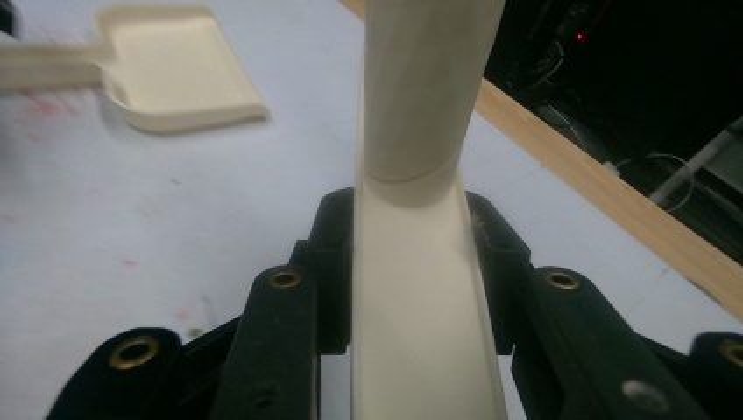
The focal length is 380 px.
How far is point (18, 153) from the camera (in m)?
0.235
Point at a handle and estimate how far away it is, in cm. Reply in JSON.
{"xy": [34, 65], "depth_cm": 26.4}
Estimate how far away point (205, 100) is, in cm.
30.1
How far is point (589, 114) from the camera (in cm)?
162.0
